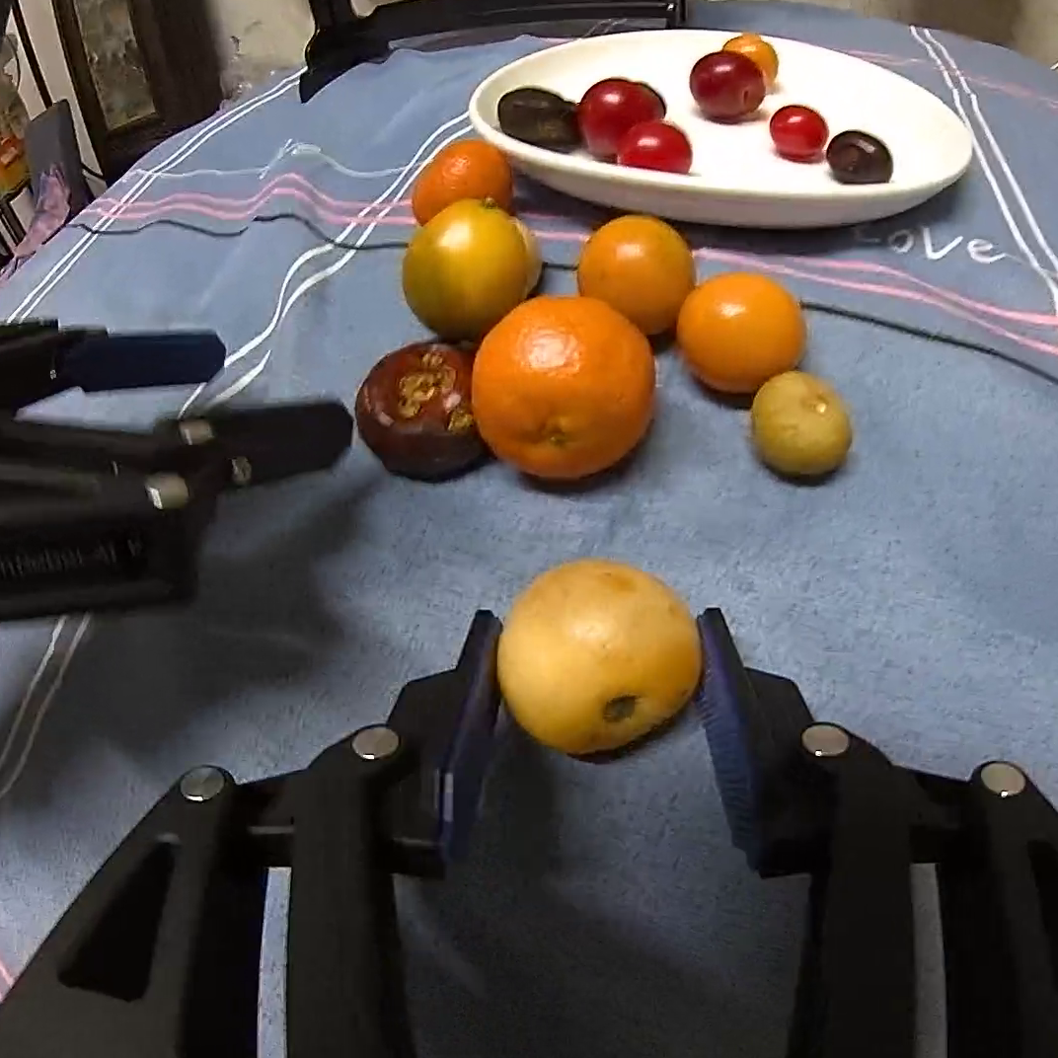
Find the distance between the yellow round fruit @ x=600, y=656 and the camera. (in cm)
about 9.9 cm
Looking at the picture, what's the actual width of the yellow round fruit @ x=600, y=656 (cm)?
about 3.8 cm
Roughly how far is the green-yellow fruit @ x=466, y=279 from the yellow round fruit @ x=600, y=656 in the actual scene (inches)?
about 4.2 in
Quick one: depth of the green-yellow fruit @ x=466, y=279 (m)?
about 0.156 m
